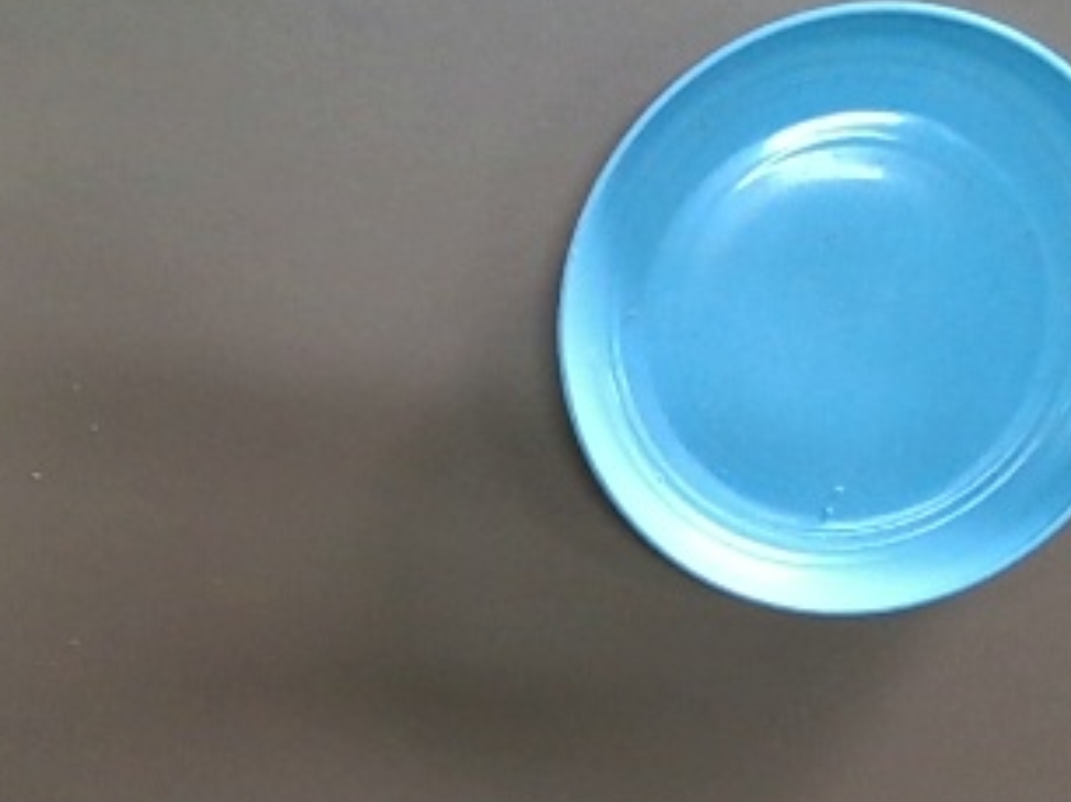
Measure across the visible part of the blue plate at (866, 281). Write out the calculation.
True size ≈ 19.7 cm
Opposite edges: (864, 5), (864, 611)
Size in pixels = 611 - 5 = 606 px
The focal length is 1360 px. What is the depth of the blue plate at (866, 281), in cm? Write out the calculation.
Depth = focal length · true size / size in pixels = 1360 · 19.7 / 606 = 44.2 cm
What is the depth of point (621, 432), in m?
0.462
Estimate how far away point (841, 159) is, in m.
0.443
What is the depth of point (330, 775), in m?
0.520
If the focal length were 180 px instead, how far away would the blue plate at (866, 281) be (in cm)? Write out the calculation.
Depth = focal length · true size / size in pixels = 180 · 19.7 / 606 = 5.9 cm
